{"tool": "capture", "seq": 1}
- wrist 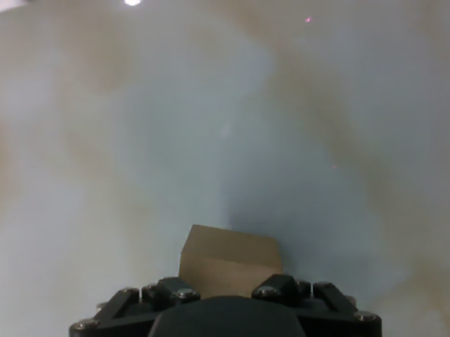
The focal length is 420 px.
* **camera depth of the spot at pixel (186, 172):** 268mm.
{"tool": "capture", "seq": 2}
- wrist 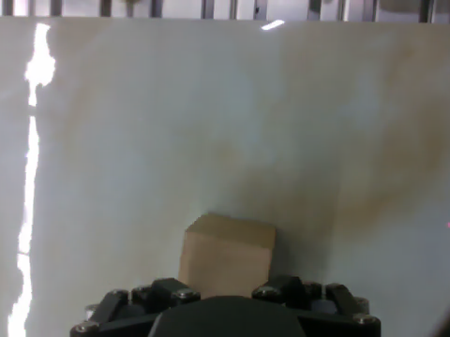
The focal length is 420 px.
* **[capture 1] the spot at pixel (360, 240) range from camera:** 271mm.
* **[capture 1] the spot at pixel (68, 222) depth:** 276mm.
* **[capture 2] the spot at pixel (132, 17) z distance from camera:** 325mm.
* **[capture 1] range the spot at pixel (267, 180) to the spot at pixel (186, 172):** 51mm.
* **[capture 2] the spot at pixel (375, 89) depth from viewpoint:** 310mm.
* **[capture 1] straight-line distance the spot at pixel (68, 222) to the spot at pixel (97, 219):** 19mm.
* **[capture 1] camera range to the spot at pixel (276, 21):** 254mm.
